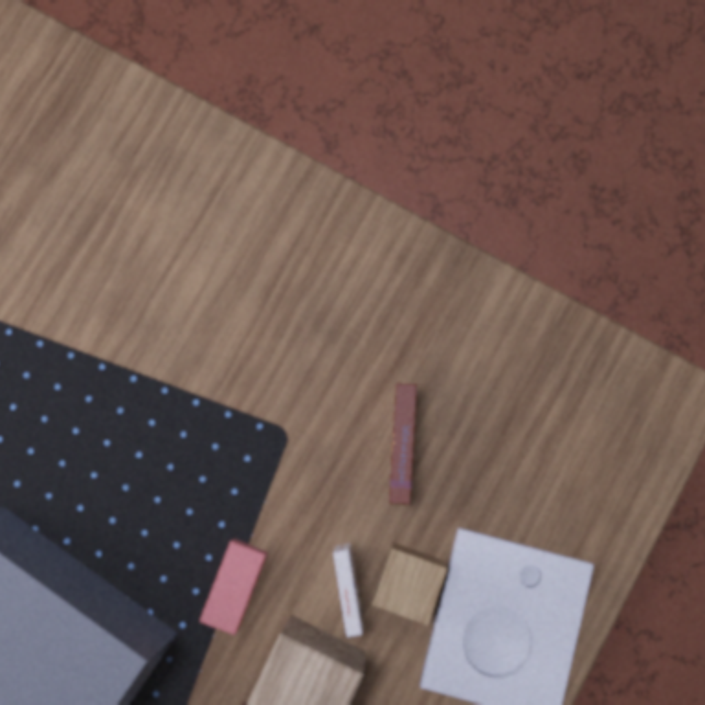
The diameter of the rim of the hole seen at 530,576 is 0.6 in.
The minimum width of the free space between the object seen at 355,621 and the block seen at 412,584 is 0.4 in.
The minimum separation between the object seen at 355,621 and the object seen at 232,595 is 1.8 in.
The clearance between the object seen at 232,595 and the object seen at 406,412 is 3.5 in.
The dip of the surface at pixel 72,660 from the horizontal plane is 0°.
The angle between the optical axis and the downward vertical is 7°.
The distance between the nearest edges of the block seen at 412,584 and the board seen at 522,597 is 0.2 in.
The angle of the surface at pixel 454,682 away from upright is 90°.
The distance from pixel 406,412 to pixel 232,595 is 6.6 in.
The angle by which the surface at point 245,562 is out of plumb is 90°.
